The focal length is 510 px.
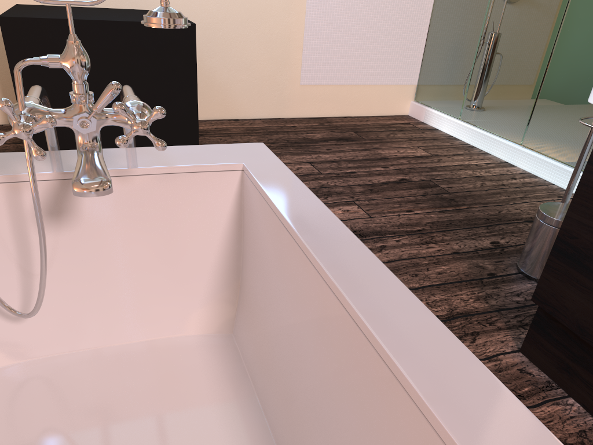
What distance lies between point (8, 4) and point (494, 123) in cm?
327

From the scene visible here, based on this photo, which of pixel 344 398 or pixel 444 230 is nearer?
pixel 344 398

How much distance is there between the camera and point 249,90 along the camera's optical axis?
3.96m

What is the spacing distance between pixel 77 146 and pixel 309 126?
330cm

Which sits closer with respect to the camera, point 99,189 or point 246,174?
point 99,189

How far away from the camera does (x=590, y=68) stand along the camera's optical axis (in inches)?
112

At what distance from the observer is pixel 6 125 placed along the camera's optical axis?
11.5 ft

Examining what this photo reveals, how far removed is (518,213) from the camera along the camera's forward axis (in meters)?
2.68

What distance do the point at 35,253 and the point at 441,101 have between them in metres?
3.73

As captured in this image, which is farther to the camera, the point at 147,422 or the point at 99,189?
the point at 147,422

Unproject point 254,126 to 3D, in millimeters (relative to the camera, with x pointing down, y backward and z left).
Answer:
(-879, -3877, 317)

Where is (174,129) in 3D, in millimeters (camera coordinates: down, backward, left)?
(-620, -2803, 666)

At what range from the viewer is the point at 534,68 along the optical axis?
3223mm

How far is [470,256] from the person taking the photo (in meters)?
2.21

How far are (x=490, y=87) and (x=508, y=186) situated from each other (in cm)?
94

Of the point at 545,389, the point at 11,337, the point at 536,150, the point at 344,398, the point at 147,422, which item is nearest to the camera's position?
the point at 344,398

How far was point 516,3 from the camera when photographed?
131 inches

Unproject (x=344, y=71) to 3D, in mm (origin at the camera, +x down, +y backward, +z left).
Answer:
(-1386, -4149, -386)

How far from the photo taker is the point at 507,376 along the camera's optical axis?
1.55m

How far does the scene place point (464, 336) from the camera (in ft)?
5.61

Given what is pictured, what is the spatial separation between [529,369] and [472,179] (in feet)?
5.75

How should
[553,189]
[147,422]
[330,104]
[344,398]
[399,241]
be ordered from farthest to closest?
[330,104] → [553,189] → [399,241] → [147,422] → [344,398]

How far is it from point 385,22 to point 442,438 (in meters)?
4.11
